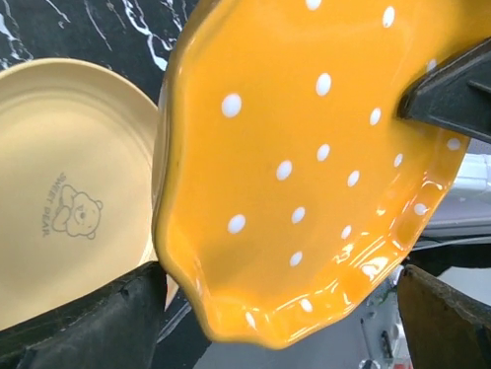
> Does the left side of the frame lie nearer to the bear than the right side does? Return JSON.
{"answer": "yes"}
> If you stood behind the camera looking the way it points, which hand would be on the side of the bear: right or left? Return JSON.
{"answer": "left"}
